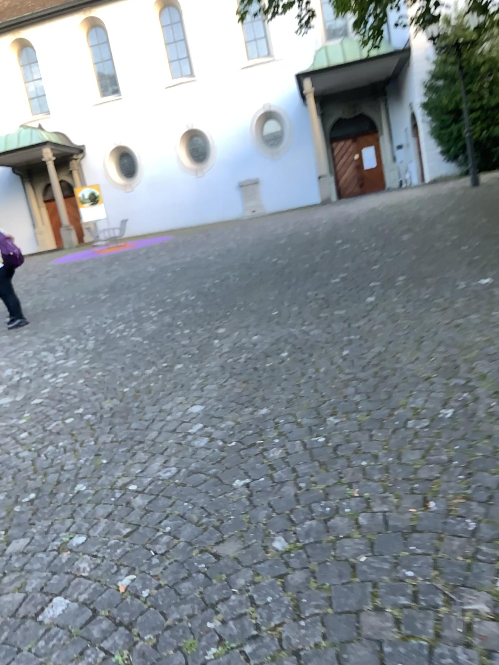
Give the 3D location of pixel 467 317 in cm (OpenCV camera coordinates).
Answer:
(148, -10, 385)

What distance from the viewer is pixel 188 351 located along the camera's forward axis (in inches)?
177

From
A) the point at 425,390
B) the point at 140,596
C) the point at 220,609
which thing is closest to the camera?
the point at 220,609

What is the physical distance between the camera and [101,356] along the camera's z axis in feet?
16.1

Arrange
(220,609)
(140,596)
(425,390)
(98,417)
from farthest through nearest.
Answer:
(98,417) → (425,390) → (140,596) → (220,609)

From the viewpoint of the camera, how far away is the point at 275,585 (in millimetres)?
1760

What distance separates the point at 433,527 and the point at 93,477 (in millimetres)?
1627

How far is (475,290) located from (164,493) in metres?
3.10

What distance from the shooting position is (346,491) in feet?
7.11

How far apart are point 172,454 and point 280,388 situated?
822 mm

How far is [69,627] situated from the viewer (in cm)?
180

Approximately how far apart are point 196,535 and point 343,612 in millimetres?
691

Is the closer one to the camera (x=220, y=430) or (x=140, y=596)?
(x=140, y=596)

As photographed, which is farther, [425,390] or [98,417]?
[98,417]

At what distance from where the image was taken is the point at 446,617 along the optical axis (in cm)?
151

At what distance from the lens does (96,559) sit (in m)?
2.11

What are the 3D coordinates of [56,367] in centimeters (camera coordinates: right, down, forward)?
(-168, 30, 494)

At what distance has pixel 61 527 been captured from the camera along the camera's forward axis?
2.38 metres

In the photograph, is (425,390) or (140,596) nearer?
(140,596)

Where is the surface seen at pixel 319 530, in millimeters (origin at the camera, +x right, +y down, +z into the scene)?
(244, 686, 1972)

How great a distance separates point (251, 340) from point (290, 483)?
221 centimetres

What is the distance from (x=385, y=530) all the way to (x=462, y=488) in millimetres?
342

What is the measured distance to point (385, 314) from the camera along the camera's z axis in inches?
172
